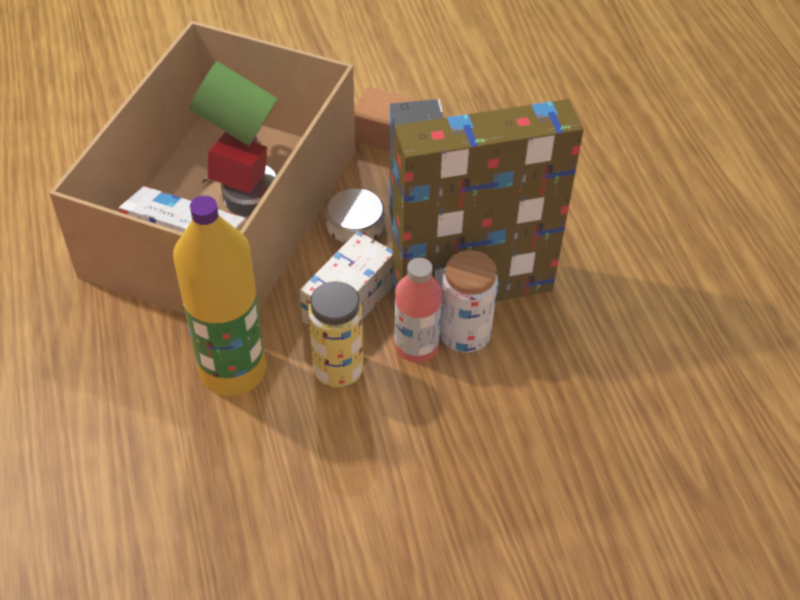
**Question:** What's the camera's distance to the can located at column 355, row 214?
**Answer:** Approximately 1.61m.

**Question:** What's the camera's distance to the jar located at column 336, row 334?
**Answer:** Approximately 1.37m.

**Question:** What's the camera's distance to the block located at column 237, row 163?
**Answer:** Approximately 1.58m.

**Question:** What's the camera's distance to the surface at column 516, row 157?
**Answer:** Approximately 1.34m.

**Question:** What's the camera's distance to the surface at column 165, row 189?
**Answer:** Approximately 1.68m.

